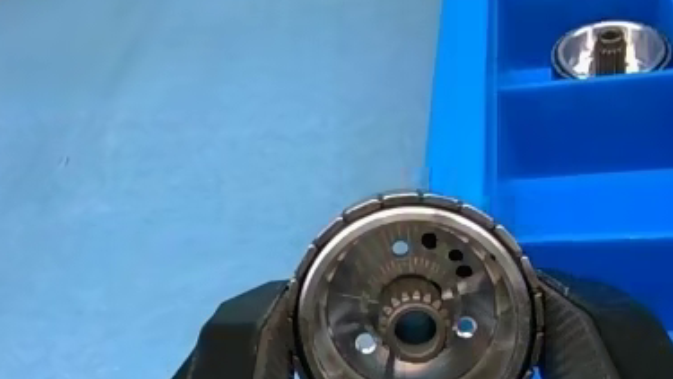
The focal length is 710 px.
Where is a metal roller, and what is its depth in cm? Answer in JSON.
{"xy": [417, 290], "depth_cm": 10.6}
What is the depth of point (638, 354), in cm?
7.5
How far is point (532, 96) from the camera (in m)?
0.20
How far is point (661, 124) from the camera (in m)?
0.20
